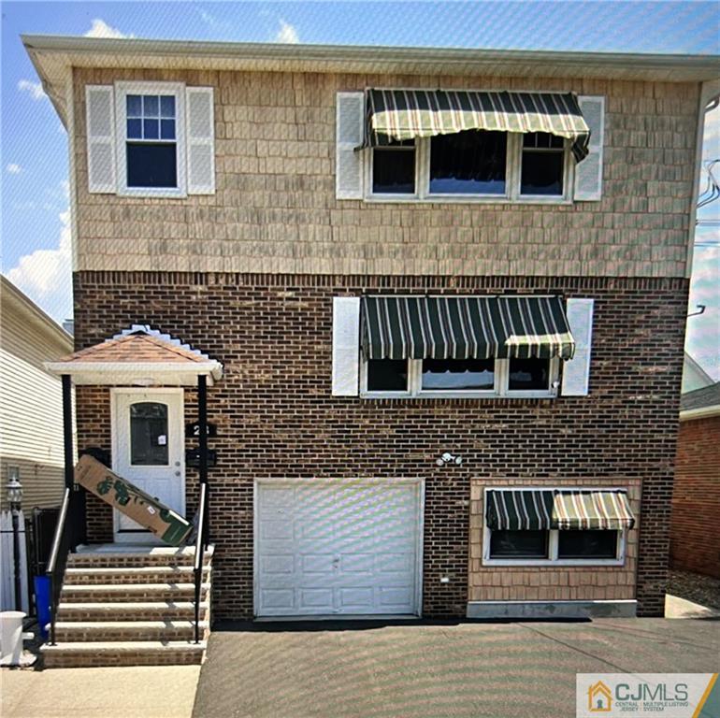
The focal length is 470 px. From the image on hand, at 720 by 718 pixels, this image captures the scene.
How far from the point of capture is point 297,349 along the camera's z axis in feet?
20.5

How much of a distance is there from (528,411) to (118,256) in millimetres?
5832

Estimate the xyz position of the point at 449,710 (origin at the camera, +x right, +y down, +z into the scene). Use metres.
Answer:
(0.81, 3.20, 4.26)

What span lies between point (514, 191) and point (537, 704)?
18.9 feet

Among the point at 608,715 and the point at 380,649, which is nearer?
the point at 608,715

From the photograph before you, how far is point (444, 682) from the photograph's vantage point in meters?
4.66

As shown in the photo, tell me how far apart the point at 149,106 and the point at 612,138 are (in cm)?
606

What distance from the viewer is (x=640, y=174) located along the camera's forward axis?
626 cm

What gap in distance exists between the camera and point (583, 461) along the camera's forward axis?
646cm

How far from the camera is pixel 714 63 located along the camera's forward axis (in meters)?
5.87

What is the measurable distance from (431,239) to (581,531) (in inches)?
177

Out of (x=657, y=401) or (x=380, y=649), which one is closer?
(x=380, y=649)

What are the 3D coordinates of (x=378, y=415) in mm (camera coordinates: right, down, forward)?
(247, 765, 6324)

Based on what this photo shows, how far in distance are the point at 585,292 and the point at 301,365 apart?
398 cm

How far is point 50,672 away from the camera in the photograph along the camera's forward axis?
478 centimetres

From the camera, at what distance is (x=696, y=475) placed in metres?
9.20

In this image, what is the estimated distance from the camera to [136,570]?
5.40 m

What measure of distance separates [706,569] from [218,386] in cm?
949

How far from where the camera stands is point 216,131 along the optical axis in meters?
5.99

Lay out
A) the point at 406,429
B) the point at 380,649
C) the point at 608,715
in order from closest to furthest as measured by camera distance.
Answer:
the point at 608,715 < the point at 380,649 < the point at 406,429

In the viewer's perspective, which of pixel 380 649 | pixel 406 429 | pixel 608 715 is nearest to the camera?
pixel 608 715

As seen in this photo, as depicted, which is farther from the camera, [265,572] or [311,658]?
[265,572]

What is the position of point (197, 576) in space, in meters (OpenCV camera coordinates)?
(-1.75, 2.34, 5.04)
